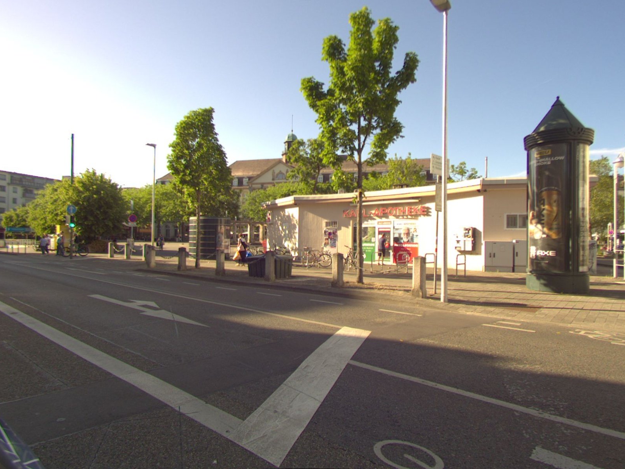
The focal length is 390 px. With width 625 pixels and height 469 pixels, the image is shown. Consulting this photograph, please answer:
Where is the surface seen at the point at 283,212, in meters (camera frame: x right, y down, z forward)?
(-1.98, -1.46, 26.68)

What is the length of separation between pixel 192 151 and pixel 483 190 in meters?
13.0

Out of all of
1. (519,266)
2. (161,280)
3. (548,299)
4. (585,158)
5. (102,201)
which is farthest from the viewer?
(102,201)

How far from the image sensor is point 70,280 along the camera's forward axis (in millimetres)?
12062

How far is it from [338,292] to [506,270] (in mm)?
9698

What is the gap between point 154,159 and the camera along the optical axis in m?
24.4

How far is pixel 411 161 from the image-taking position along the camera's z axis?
38655 mm

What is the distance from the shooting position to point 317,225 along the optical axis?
24292 millimetres

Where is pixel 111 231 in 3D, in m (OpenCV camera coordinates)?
(-18.34, -0.24, 35.33)

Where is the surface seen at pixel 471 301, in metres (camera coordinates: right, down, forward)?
(3.78, 1.54, 9.32)

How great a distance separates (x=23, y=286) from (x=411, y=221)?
663 inches

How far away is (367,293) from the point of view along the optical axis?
33.4 ft

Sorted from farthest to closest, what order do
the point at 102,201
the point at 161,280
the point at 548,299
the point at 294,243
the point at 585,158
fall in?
the point at 102,201 > the point at 294,243 > the point at 161,280 > the point at 585,158 > the point at 548,299

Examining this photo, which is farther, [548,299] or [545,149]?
[545,149]

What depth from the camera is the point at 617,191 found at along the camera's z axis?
1503cm

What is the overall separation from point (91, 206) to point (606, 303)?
121 ft

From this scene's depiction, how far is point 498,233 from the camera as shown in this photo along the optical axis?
17.2m

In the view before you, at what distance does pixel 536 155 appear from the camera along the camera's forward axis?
11.1 m

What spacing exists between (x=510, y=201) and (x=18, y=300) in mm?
17572

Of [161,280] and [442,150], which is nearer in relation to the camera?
[442,150]

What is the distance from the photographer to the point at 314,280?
42.0 ft

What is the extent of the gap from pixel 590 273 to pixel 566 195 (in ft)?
7.20

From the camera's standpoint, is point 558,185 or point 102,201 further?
point 102,201
